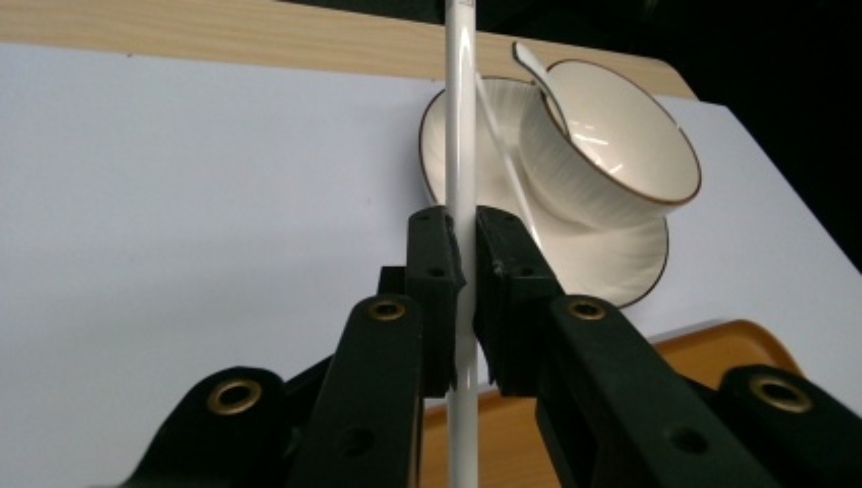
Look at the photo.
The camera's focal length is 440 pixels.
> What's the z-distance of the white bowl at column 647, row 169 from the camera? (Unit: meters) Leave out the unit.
0.291
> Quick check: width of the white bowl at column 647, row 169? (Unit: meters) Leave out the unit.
0.101
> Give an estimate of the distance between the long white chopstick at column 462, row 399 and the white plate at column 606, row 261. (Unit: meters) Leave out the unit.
0.226
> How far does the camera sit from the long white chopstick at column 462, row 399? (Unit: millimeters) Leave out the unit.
93
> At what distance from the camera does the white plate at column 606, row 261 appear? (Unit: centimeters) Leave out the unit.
29.0
